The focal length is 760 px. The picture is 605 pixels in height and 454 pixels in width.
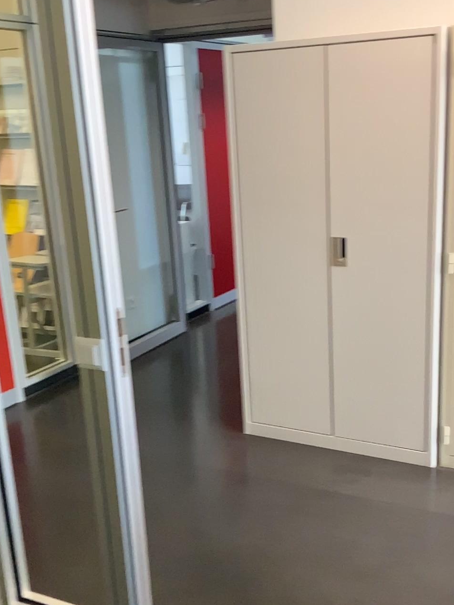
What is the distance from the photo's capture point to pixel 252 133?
3.51 metres

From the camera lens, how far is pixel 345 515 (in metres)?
3.06

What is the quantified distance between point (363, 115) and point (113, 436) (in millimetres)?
1849

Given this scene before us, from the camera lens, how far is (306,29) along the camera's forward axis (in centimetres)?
381

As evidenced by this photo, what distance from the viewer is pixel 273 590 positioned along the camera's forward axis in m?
2.60

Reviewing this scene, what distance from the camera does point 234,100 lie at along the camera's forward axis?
355cm

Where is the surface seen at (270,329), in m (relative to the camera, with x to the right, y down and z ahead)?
(0.21, 0.13, 3.72)

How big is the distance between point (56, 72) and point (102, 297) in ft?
1.82

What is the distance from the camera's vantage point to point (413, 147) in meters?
3.14

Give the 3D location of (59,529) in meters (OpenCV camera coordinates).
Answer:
(-0.67, 0.91, 3.04)

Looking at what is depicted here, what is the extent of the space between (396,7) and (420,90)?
2.25ft

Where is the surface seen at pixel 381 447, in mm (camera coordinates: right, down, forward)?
(734, 690, 3555)

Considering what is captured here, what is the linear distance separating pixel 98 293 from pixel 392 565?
1512 mm

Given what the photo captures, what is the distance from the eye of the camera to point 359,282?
3.41 m

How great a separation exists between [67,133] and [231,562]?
1.70m

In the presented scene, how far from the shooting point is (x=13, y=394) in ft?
14.4

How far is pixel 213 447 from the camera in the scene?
12.4ft
